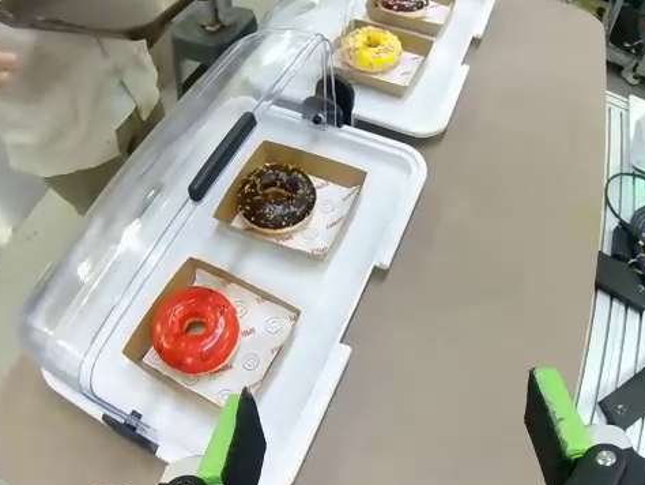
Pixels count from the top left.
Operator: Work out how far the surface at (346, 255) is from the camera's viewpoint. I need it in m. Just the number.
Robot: 0.555
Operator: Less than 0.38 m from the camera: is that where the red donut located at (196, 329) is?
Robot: nope
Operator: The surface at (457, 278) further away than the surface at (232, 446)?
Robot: yep
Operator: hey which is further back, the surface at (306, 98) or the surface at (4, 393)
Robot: surface at (306, 98)
